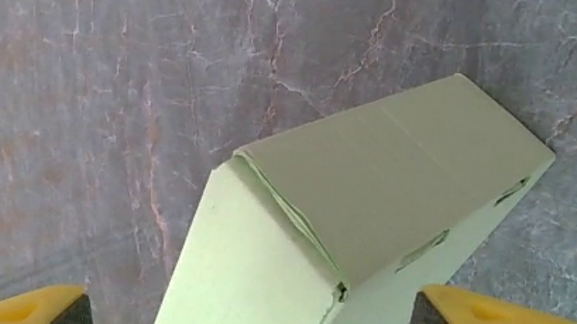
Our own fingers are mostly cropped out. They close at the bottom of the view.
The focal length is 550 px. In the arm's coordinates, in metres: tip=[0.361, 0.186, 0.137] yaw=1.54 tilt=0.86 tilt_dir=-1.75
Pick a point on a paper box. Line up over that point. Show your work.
Paper box: at (329, 220)
Spot straight below the gripper: (426, 204)
Offset right in the picture ≈ -0.010 m
Offset up in the picture ≈ 0.001 m
Picture right, in the arm's axes = (cos(yaw), sin(yaw)) = (cos(1.54), sin(1.54)) = (0.031, 1.000)
Picture up, in the arm's axes = (-sin(yaw), cos(yaw)) = (-1.000, 0.031)
Move = offset right * picture right + offset up * picture up = -0.010 * (0.031, 1.000) + 0.001 * (-1.000, 0.031) = (-0.001, -0.010) m
Goal = tip + move = (0.361, 0.186) + (-0.001, -0.010) = (0.360, 0.176) m
Distance to move = sqrt((-0.001)^2 + (-0.010)^2) = 0.010 m
Lined up already (within 0.02 m)? 0.010 < 0.02, so yes
